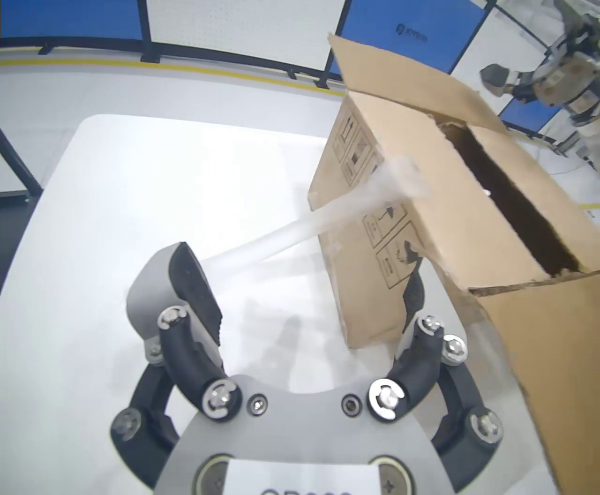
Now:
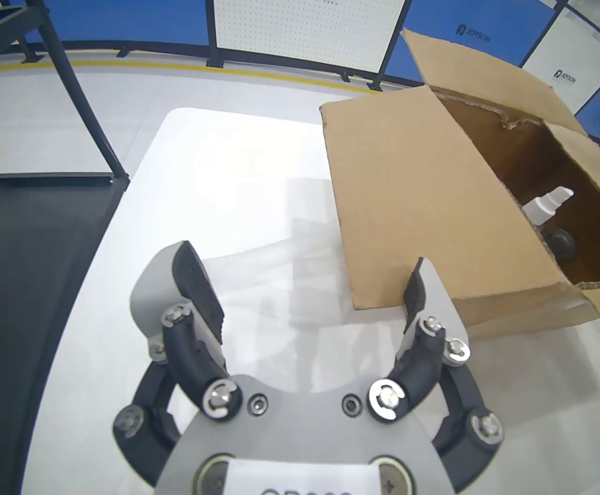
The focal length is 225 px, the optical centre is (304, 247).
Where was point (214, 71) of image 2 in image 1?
[150, 66]
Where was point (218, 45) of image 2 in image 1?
[153, 39]
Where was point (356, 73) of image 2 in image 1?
[302, 71]
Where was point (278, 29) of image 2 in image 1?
[218, 24]
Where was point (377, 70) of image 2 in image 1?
[322, 68]
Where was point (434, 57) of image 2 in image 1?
[358, 64]
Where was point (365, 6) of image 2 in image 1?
[307, 3]
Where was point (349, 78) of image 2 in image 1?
[296, 76]
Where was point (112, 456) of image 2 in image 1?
out of view
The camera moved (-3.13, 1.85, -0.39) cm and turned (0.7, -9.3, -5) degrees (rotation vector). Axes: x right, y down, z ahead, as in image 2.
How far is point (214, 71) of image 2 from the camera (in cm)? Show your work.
Match in image 1: (150, 66)
Lens distortion: too large to triangulate
Estimated depth ≈ 178.5 cm
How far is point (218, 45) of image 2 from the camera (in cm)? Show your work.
Match in image 1: (153, 39)
Lens distortion: too large to triangulate
Estimated depth ≈ 175.3 cm
